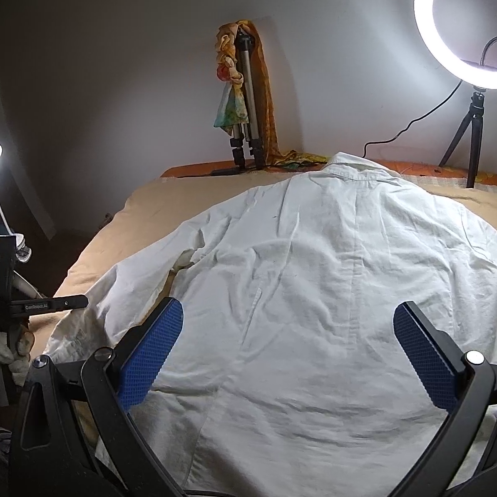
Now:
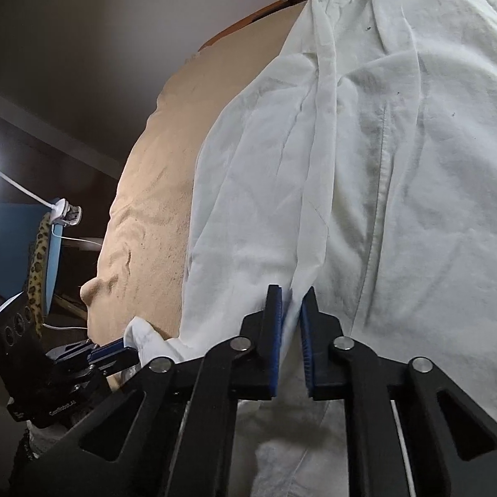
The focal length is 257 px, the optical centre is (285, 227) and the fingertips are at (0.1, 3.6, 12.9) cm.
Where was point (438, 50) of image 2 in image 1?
[304, 240]
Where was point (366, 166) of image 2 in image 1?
[249, 293]
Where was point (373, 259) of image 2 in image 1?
[245, 329]
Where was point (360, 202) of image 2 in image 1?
[243, 308]
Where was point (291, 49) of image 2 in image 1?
[227, 215]
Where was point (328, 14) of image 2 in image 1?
[256, 199]
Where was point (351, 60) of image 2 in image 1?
[257, 236]
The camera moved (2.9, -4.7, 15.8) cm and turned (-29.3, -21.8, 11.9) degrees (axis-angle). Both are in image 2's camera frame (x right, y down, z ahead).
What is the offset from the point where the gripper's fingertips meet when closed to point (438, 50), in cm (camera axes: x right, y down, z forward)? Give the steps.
Same point in image 1: (304, 240)
Lens distortion: too large to triangulate
Estimated depth: about 11.7 cm
Right of the camera: about 10.3 cm
Down from the camera: about -11.9 cm
Offset = (right, down, depth) - fingertips = (10.3, -11.9, 11.7) - (0.1, 3.6, 12.9) = (10.2, -15.5, -1.2) cm
If I closed now, would that point be between the fingertips? no
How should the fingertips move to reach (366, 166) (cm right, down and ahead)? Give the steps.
Same point in image 1: (249, 293)
Lens distortion: too large to triangulate
Estimated depth: about 12.7 cm
Right of the camera: about 4.2 cm
Down from the camera: about -3.2 cm
Offset = (right, down, depth) - fingertips = (4.2, -3.2, 12.7) - (0.1, 3.6, 12.9) = (4.1, -6.8, -0.2) cm
If I closed now, would that point be between the fingertips? no
